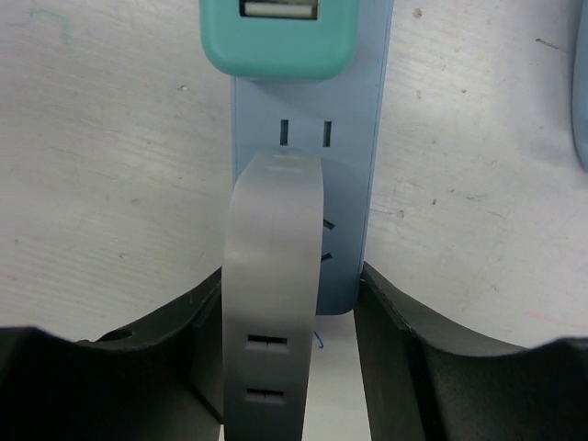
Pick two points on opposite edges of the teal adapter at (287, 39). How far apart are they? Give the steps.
True size ≈ 3.3 cm
Endpoints: (201, 39), (356, 39)
Size in pixels = 356 - 201 = 155 px
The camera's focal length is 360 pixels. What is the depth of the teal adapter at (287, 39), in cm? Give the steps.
Distance from the camera = focal length · true size / size in pixels = 360 · 3.3 / 155 = 7.7 cm
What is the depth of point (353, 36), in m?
0.08
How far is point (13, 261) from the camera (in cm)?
14.9
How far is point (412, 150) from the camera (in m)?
0.14
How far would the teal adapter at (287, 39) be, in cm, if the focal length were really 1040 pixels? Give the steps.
Distance from the camera = focal length · true size / size in pixels = 1040 · 3.3 / 155 = 22.1 cm
